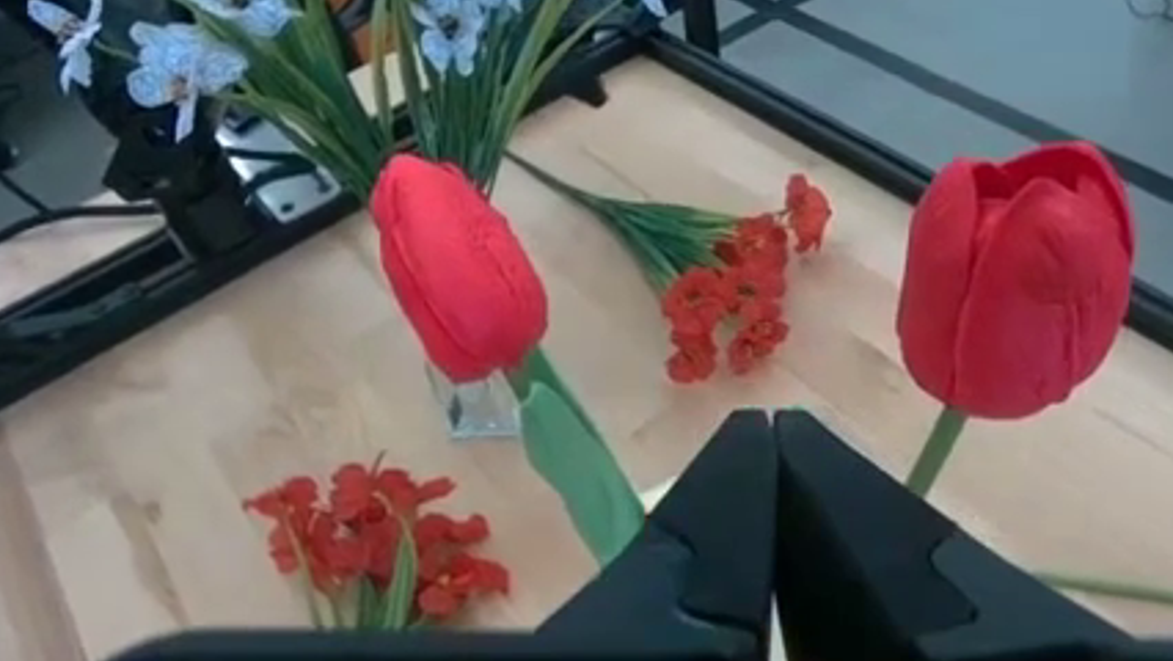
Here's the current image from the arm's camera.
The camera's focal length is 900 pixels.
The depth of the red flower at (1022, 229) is 12 cm.
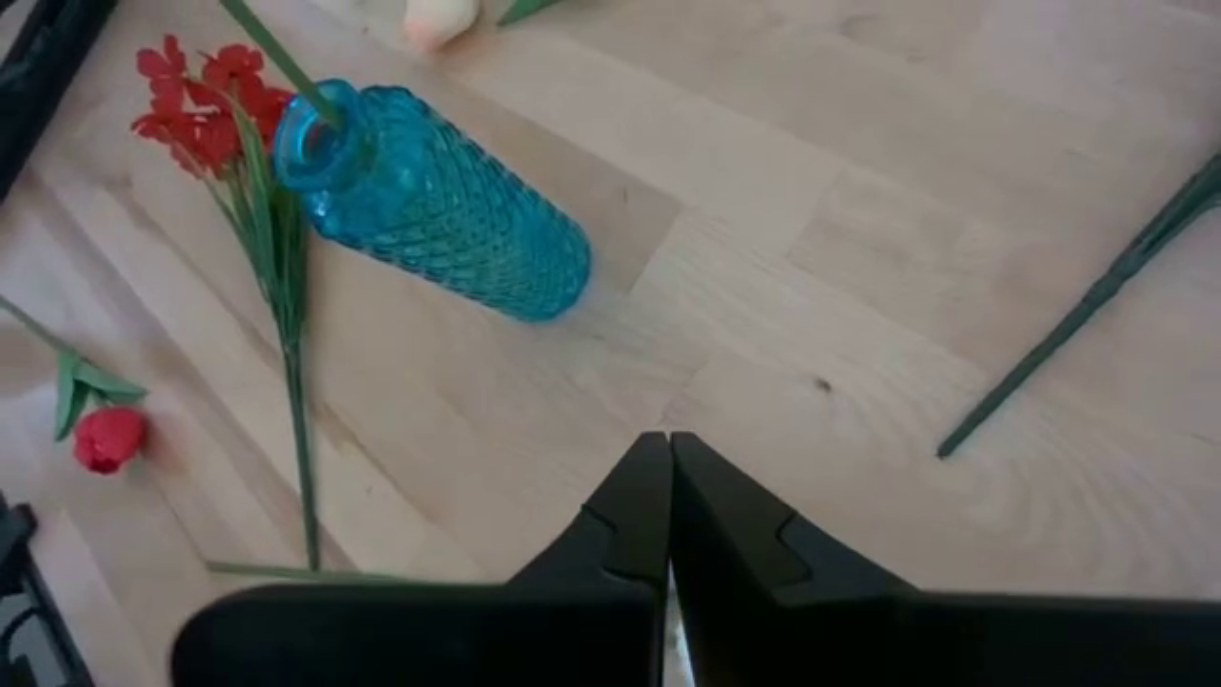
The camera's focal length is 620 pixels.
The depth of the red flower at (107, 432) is 37 cm.
